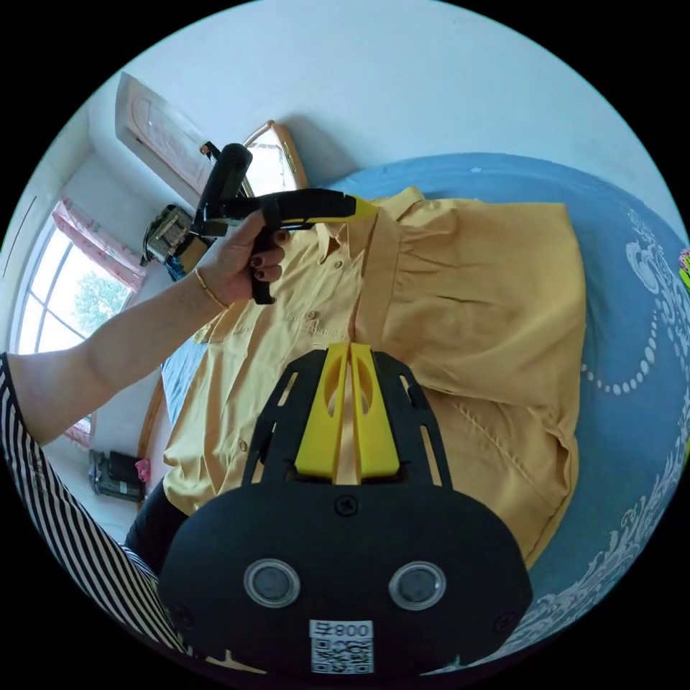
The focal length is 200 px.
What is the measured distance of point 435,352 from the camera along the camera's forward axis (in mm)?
151

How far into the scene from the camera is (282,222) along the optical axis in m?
0.14

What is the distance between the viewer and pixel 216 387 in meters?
0.29

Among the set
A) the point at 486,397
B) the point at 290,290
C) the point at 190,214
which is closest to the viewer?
the point at 486,397

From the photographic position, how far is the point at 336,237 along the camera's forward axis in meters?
0.26

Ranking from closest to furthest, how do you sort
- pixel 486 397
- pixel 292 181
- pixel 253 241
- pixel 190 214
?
1. pixel 486 397
2. pixel 253 241
3. pixel 292 181
4. pixel 190 214

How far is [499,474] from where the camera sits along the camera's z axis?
0.303ft

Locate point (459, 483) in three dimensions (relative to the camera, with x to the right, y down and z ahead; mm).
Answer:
(75, 89, 105)

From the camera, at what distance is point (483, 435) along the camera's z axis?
11.0 centimetres

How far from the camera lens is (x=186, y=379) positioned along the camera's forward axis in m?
0.39

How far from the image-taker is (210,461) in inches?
8.38

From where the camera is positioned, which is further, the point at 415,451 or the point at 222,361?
the point at 222,361

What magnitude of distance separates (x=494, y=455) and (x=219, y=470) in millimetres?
298

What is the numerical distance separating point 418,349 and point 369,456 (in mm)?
116

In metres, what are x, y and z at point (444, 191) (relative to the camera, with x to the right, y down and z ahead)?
(0.153, -0.251, 0.237)

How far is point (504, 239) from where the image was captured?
0.14 m

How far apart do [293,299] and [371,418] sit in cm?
25.5

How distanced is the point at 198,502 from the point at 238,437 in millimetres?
157

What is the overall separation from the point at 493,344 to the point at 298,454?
15.1 centimetres

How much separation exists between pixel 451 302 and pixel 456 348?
45mm

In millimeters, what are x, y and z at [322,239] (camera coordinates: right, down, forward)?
(-44, -187, 310)

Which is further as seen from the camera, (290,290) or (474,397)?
(290,290)

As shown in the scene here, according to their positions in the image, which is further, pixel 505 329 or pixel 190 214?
pixel 190 214
